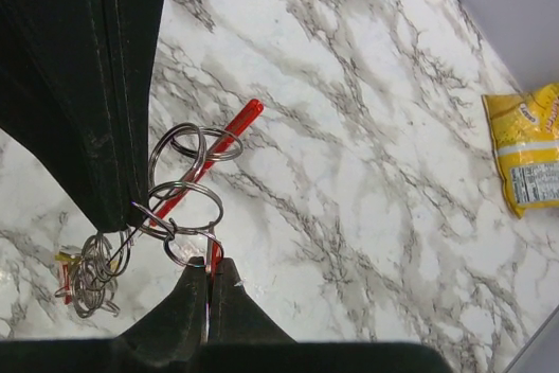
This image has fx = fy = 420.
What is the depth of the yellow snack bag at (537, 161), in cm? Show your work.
True size ≈ 14.7 cm
Edge pixels: (525, 94), (545, 205)
Size in pixels = √((545 − 525)² + (205 − 94)²) = 113 px
Depth = focal length × true size ÷ size in pixels = 420 × 14.7 ÷ 113 = 54.6 cm
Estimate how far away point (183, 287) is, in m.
0.11
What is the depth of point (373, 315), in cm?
49.0
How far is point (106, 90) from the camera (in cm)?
8.5
